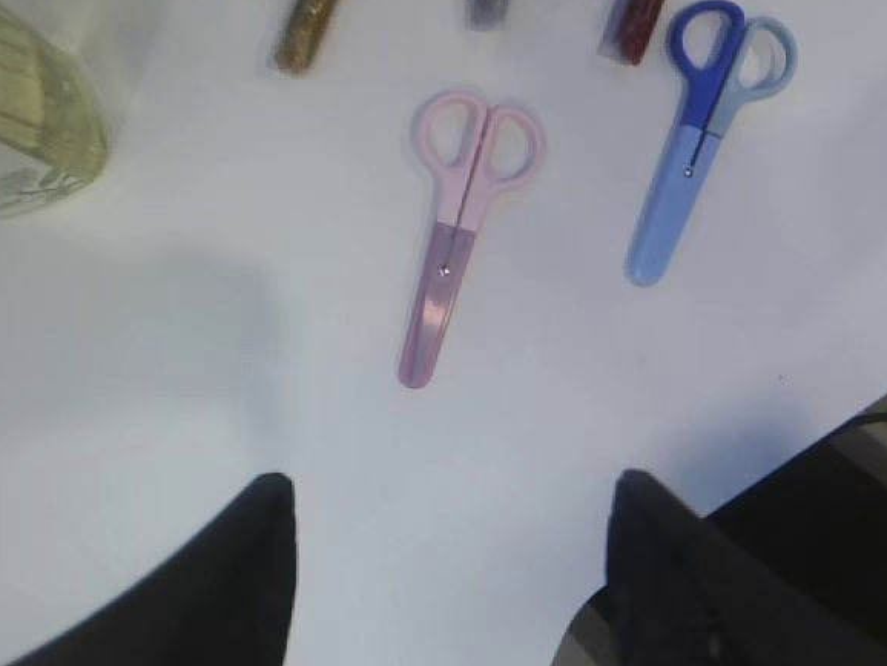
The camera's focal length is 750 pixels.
(1) The gripper is over the blue scissors at pixel (697, 149) and must go to the bottle at pixel (9, 103). Which way across the image should it move, right or left?
[1] right
[2] left
Solution: 2
(2) Tapping the bottle at pixel (9, 103) on its right side as the camera sees it: will that move the bottle at pixel (9, 103) away from the pink scissors at pixel (453, 243)?
[1] no
[2] yes
Solution: 2
(3) Would the blue scissors at pixel (697, 149) take up less of the picture if it were relocated to the bottle at pixel (9, 103)'s position?
[1] yes
[2] no
Solution: 2
(4) Lowering the maximum range of a depth filter until one of the bottle at pixel (9, 103) or the blue scissors at pixel (697, 149) is dropped, which goes first?
[1] the bottle
[2] the blue scissors
Solution: 2
(5) Suppose the picture is mirrored top-to-bottom. Is the pink scissors at pixel (453, 243) then to the right or left of the blue scissors at pixel (697, 149)?
[1] left
[2] right
Solution: 1
